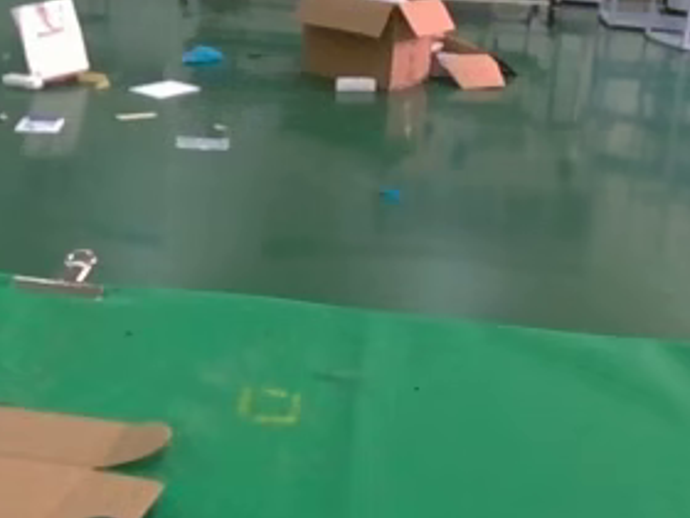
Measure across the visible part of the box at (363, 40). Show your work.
Physical size ≈ 58.7 cm
Endpoints: (304, 35), (431, 46)
Size in pixels = √((431 − 304)² + (46 − 35)²) = 127 px
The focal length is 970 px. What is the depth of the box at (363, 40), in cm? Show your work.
Depth = focal length × physical size / size in pixels = 970 × 58.7 / 127 = 448.3 cm
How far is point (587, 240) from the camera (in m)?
2.837
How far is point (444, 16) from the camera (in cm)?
440.6
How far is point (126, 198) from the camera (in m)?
2.998
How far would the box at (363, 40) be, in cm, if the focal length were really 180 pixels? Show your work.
Depth = focal length × physical size / size in pixels = 180 × 58.7 / 127 = 83.2 cm
